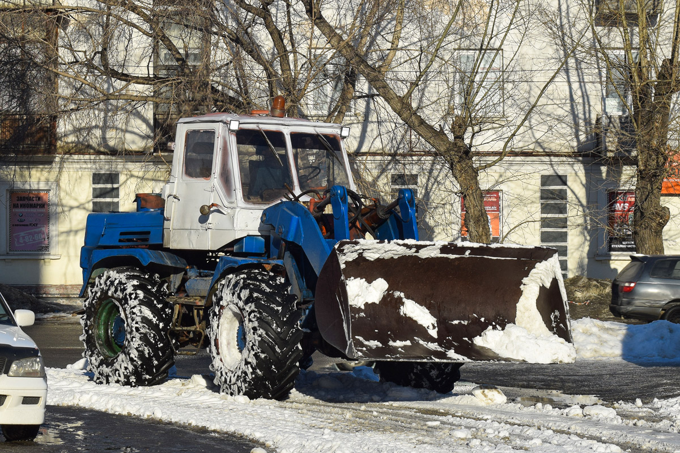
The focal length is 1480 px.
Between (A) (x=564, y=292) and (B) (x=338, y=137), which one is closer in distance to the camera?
(A) (x=564, y=292)

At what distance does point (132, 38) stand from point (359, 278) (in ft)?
81.1

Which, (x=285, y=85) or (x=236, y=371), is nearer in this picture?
(x=236, y=371)

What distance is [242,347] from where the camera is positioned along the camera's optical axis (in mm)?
14205

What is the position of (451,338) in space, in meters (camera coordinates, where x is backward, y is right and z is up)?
(-13.39, 1.01, -1.02)

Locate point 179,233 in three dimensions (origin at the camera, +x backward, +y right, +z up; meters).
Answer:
(-16.55, -1.79, -0.07)

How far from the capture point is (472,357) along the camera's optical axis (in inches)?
507

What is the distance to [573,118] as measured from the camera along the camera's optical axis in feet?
134

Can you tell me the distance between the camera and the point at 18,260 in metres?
41.9

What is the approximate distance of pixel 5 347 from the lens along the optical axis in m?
10.8

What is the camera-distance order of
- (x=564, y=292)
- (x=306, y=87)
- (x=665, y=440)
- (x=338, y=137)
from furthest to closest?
(x=306, y=87)
(x=338, y=137)
(x=564, y=292)
(x=665, y=440)

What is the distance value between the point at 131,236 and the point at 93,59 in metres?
12.1

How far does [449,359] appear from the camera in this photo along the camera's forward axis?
12702mm

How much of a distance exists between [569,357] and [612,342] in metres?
11.3

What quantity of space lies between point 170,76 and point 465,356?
60.6ft

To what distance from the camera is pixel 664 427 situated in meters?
12.6

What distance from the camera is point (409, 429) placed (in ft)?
39.0

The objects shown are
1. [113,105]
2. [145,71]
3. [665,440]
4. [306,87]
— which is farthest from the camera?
[145,71]

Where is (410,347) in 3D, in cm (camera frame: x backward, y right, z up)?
(-1300, 62, -106)

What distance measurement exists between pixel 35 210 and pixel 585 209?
15.6 m

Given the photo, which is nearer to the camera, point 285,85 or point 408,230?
point 408,230

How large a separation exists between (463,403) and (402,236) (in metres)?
1.95

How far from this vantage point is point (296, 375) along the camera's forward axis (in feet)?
44.1
